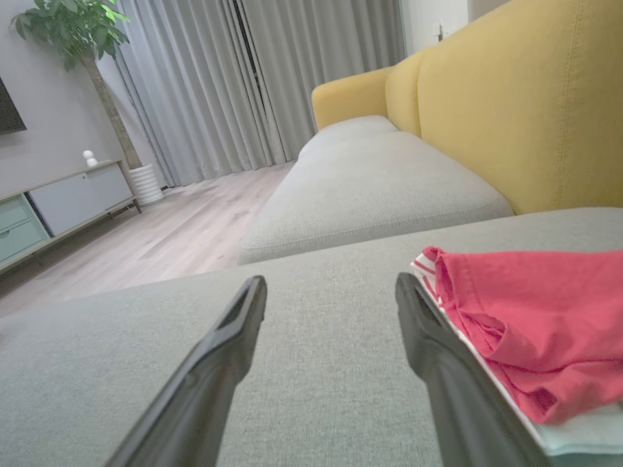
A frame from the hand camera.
**Checking: how far is the surface at (307, 15) from my camera right now? A rough figure will do. Use a full sentence.**
The camera sees the surface at (307, 15) at a depth of 325 centimeters.

**Give me the range from the camera to the surface at (289, 16). A rough figure will do. Use a full sentence.**
The distance from the camera to the surface at (289, 16) is 327 centimeters.

**Between the surface at (559, 421) and the surface at (455, 405), which is nearer the lens? Use a full sentence.**
Looking at the surface at (455, 405) and the surface at (559, 421), the camera sits closer to the surface at (455, 405).

**Seen from the camera, which is farther off, the surface at (585, 150) or the surface at (47, 416)? Use a full sentence.**
When the surface at (585, 150) and the surface at (47, 416) are compared by camera distance, the farther is the surface at (585, 150).

